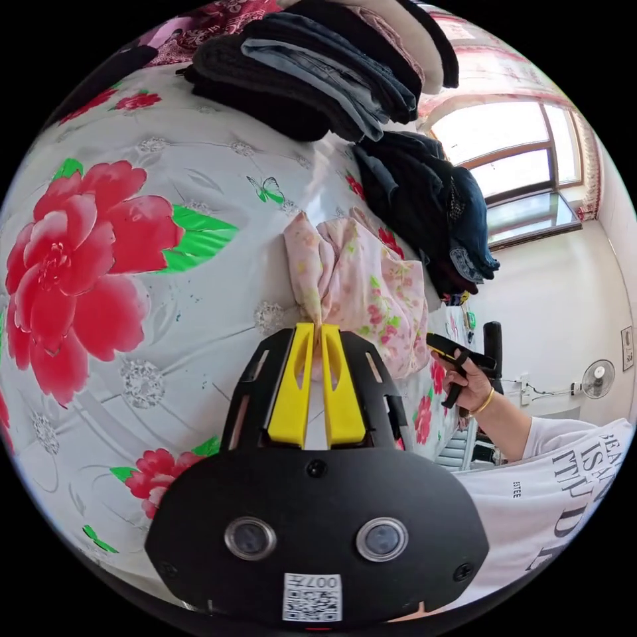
What's the z-distance of point (193, 435) from the camera in centimeters? Roughly is fine. About 11 centimeters
Need the closer of point (425, 257) and point (454, 251) to the camera. Point (454, 251)
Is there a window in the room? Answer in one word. Yes
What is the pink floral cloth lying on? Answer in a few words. The white flowered sheet
What depth does the camera see the white bedsheet at (219, 279) at in centimeters? Roughly is fine. About 15 centimeters
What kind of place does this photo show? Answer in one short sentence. It shows a room in a home with clothes laid out.
